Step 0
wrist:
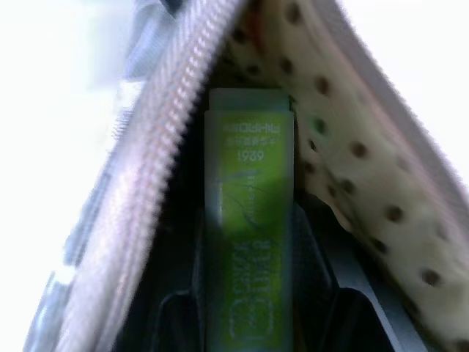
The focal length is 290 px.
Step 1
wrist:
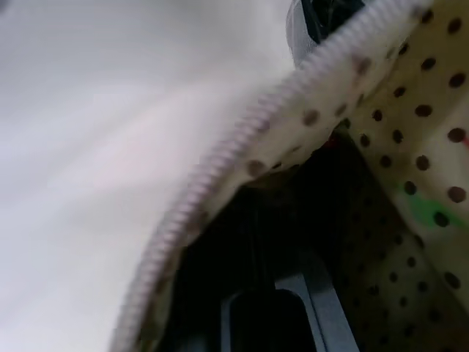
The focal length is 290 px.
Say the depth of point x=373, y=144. approximately 75 mm
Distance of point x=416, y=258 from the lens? approximately 71 mm
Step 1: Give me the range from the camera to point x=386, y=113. approximately 70 mm
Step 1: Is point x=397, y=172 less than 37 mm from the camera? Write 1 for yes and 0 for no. 0
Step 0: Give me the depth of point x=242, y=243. approximately 70 mm
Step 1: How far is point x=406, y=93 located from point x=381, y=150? approximately 15 mm
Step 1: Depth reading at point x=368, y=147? approximately 77 mm
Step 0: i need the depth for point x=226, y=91 approximately 72 mm
